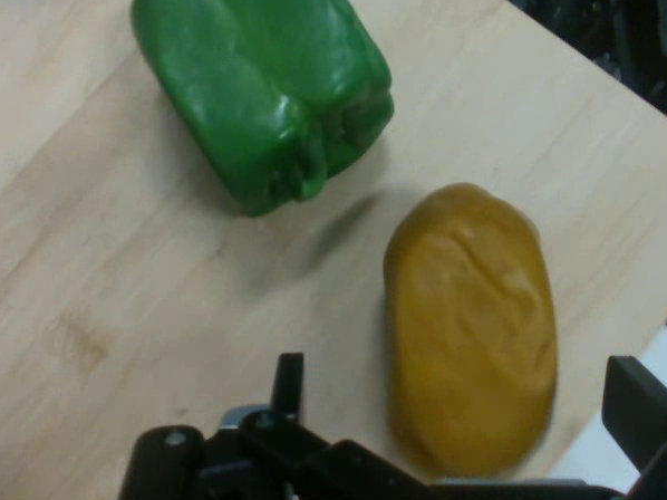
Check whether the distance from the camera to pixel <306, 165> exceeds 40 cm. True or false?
false
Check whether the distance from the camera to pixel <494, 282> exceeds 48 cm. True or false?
false
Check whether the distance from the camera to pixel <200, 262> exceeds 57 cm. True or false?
false
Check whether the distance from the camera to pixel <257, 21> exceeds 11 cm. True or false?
true
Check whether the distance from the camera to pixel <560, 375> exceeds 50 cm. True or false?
false
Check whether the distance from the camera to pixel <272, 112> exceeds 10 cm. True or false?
true
